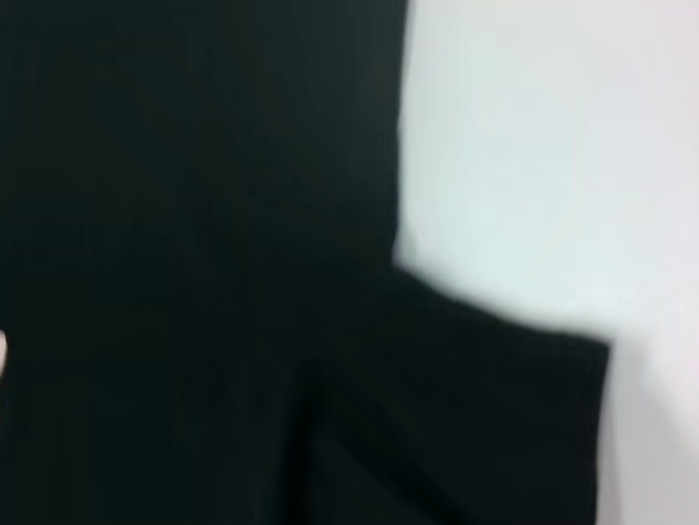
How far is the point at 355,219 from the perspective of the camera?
0.313 meters

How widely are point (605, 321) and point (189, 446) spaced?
16.4cm

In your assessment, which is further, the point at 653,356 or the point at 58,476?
the point at 58,476

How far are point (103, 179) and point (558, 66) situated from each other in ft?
0.713

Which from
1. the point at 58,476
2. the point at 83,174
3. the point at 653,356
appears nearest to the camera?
the point at 653,356

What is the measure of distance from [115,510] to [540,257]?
0.193m

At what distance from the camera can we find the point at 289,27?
36.5cm

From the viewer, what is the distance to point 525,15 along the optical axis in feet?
1.046

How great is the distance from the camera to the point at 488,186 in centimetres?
29.7

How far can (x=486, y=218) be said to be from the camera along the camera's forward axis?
0.292 metres

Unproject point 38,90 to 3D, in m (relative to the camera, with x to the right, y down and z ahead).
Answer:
(-0.169, -0.094, 0.415)

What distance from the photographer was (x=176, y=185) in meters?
0.355

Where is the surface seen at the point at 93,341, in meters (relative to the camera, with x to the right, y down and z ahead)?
(-0.113, 0.035, 0.339)

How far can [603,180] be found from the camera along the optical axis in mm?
281

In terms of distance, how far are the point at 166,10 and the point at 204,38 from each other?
35mm

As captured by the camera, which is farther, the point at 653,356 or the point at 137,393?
the point at 137,393

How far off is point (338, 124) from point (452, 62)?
0.055 m

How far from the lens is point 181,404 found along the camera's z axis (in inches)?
12.24

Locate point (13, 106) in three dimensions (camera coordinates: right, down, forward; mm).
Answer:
(-183, -85, 418)

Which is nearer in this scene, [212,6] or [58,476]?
[58,476]

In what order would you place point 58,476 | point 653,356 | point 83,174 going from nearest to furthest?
point 653,356 < point 58,476 < point 83,174

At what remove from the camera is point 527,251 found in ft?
0.925
